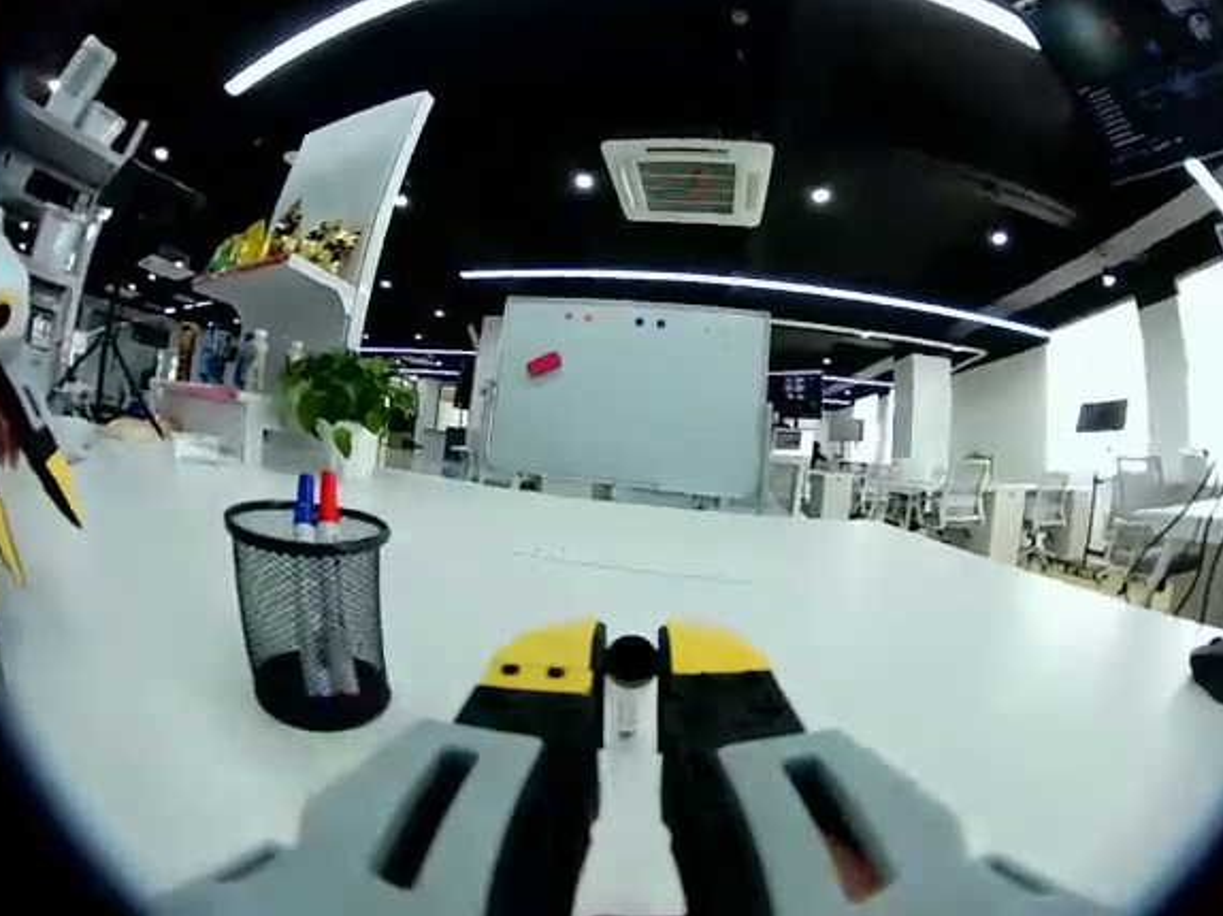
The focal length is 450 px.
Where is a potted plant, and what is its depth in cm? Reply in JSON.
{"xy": [344, 395], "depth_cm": 80.8}
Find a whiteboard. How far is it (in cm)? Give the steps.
Position in the image: (655, 395)
Endpoints: (500, 380), (765, 407)
Span in pixels = √((765 - 500)² + (407 - 380)²) = 266 px
Actual span ≈ 86.6 cm
Distance = focal length · actual span / span in pixels = 450 · 86.6 / 266 = 146.5 cm
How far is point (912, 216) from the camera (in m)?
2.808
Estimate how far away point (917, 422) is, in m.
5.519
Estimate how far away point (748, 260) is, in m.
3.958
